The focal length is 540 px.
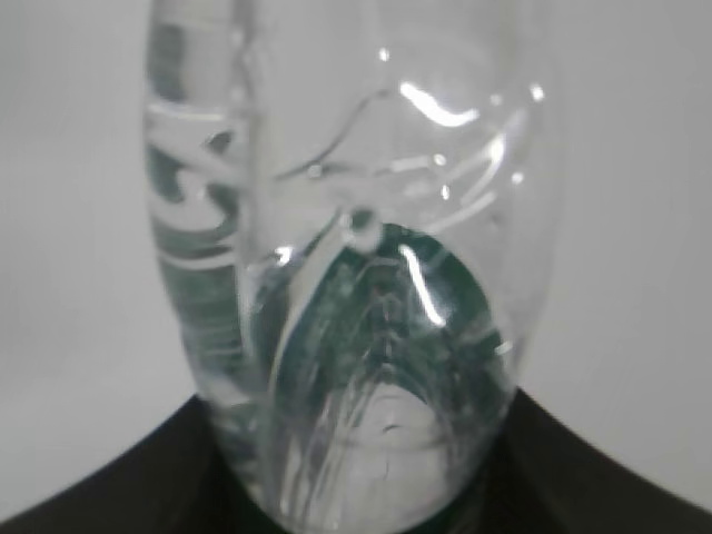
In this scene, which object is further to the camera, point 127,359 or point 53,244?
point 127,359

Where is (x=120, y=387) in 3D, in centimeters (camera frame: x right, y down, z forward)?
(-13.3, 7.9, 30.8)

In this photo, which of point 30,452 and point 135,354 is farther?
point 135,354

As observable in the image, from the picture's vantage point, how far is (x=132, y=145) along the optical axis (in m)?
0.30

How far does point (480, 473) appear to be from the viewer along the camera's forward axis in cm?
9.1

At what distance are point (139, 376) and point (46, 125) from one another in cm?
15.5

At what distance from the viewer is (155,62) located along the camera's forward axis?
0.30 m

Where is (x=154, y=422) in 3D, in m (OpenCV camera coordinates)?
(-0.128, 0.110, 0.343)

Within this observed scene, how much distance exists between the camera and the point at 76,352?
271 mm

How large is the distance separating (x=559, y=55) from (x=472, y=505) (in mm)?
293

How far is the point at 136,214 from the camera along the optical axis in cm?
30.4

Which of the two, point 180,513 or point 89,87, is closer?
point 180,513

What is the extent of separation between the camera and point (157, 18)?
0.991 feet

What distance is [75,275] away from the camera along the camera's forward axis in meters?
0.26

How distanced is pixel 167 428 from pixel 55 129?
209mm

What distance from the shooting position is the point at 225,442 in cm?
8.3

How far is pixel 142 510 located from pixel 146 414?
30.0cm
